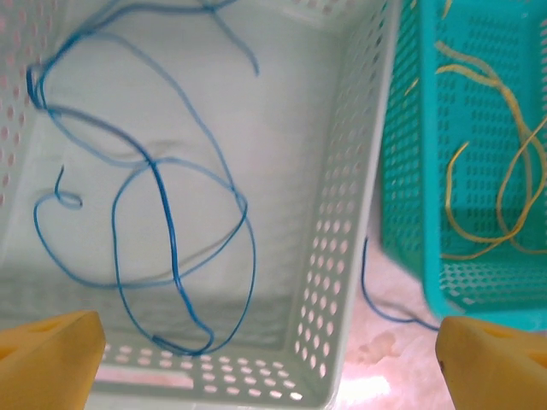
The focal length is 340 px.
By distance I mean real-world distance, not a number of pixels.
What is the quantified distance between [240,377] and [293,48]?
282mm

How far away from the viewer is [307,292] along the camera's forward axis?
287mm

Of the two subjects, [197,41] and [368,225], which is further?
[368,225]

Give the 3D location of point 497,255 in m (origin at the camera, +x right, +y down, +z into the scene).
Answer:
(0.246, 0.051, 0.357)

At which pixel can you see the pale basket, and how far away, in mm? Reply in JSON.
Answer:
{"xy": [342, 214], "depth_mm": 255}

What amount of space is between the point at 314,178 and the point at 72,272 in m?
0.215

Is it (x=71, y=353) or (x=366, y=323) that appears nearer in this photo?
(x=71, y=353)

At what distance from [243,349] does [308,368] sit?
0.205ft

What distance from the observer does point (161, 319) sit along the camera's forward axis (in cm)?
27.3

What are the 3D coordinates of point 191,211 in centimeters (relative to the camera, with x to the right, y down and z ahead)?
(-6.4, 0.3, 28.2)

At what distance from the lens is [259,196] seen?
0.974 ft

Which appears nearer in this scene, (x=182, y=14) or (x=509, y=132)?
(x=182, y=14)

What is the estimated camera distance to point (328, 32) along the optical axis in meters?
0.319

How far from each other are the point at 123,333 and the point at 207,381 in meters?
0.086

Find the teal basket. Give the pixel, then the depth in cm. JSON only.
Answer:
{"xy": [410, 196], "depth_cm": 25.9}

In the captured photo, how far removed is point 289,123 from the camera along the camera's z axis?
0.306m

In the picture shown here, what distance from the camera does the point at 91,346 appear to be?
0.293 feet

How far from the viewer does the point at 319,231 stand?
286 mm

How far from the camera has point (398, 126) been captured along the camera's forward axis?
28.0cm
